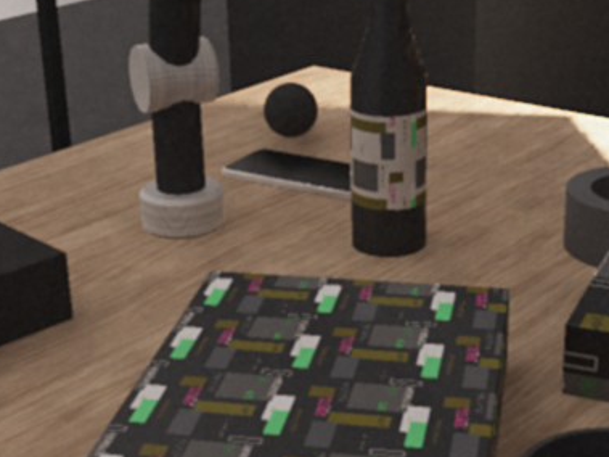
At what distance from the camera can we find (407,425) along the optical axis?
2.117ft

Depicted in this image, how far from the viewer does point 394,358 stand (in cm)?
71.4

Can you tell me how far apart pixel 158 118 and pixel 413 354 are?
0.382 m

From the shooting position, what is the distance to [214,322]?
76.3 centimetres

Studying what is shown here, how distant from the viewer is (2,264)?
859 millimetres

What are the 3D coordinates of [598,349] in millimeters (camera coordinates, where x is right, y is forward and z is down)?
(177, 759, 73)

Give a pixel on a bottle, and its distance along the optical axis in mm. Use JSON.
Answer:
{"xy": [388, 121], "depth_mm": 945}

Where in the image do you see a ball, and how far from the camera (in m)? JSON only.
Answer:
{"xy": [290, 110], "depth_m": 1.248}

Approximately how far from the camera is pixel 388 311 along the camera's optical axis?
0.771 meters

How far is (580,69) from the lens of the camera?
2291 millimetres

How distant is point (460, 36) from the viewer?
2015 millimetres

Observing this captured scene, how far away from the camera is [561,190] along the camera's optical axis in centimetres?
111.5

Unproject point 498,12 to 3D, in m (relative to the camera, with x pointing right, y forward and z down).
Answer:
(0.314, 2.034, -0.350)
